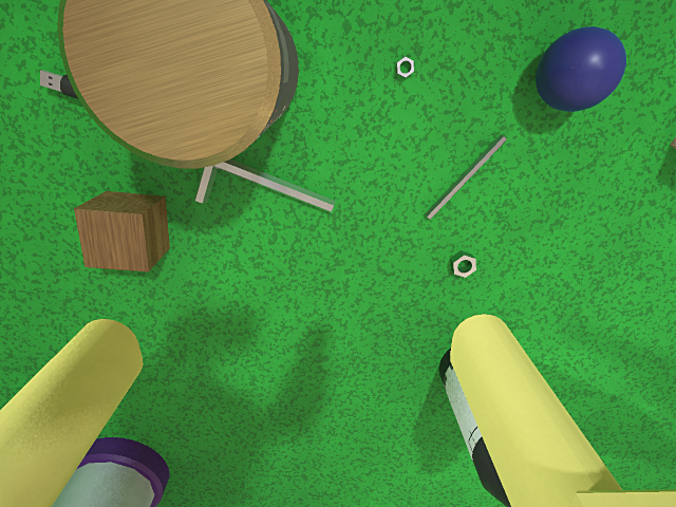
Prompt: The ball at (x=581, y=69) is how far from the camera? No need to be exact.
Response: 8 inches.

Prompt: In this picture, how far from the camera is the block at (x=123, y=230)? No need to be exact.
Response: 9 inches.

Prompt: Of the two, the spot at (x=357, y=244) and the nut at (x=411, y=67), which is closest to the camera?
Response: The nut at (x=411, y=67).

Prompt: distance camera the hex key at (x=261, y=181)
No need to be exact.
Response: 10 inches.

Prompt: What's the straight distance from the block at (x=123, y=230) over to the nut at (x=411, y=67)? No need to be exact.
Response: 8 inches.

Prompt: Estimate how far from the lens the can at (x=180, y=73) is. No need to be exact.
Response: 5 inches.

